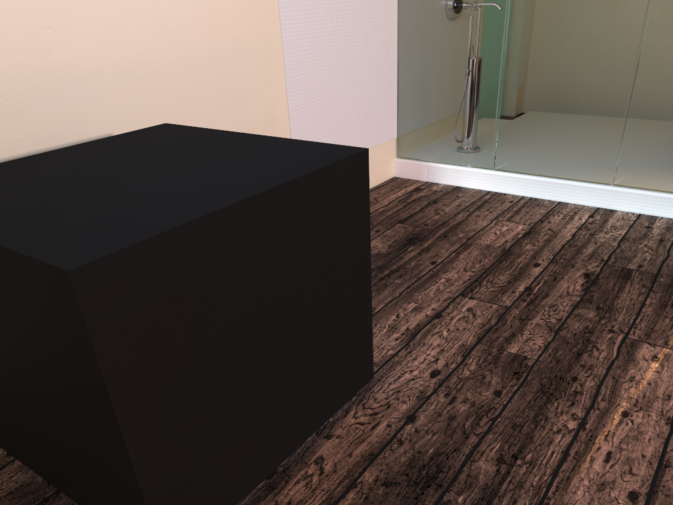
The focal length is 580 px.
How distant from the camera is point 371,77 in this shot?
3.44 metres

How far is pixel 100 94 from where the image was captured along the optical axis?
2075 millimetres

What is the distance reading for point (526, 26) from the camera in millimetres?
3115

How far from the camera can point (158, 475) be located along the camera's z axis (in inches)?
47.8

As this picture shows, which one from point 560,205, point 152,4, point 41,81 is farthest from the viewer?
point 560,205

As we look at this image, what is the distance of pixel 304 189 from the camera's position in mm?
1343

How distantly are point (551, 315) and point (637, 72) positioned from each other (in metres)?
1.50

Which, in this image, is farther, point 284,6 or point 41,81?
point 284,6

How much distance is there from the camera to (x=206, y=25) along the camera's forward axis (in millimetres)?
2386

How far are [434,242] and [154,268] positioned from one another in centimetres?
204

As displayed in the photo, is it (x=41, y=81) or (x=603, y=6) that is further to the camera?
(x=603, y=6)

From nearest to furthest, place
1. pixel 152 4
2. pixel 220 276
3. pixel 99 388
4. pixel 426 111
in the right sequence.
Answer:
pixel 99 388 < pixel 220 276 < pixel 152 4 < pixel 426 111

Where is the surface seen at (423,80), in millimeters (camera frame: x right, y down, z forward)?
(535, -1198, 3576)

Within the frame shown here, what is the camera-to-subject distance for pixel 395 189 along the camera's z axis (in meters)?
3.70

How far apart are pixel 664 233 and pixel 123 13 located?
2624 mm

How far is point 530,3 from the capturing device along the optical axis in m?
3.06

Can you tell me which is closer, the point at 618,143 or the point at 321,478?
the point at 321,478

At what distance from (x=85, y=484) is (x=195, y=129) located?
3.49 feet

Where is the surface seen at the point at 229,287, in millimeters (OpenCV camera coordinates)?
(-224, 25, 1222)

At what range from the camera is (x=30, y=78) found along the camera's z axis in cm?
187

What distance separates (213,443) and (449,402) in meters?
0.79

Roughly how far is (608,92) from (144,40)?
7.50ft

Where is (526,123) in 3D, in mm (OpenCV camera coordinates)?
(1082, -866, 3323)
